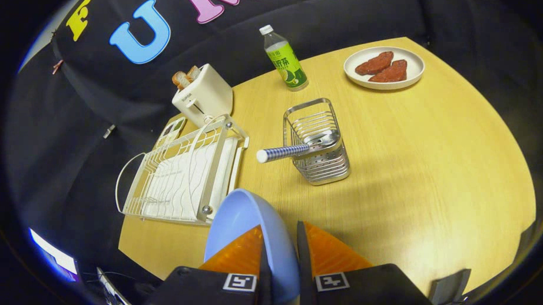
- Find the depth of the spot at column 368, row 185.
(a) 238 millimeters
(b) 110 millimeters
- (a) 238 millimeters
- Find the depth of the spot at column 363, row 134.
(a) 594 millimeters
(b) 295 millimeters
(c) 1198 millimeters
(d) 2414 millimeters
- (b) 295 millimeters
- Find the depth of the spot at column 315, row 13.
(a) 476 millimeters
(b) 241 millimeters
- (a) 476 millimeters
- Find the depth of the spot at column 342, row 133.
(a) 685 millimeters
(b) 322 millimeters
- (b) 322 millimeters
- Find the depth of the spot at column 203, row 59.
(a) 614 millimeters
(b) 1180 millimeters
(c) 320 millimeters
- (a) 614 millimeters
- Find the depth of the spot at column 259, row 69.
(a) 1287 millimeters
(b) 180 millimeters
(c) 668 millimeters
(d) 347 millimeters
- (c) 668 millimeters
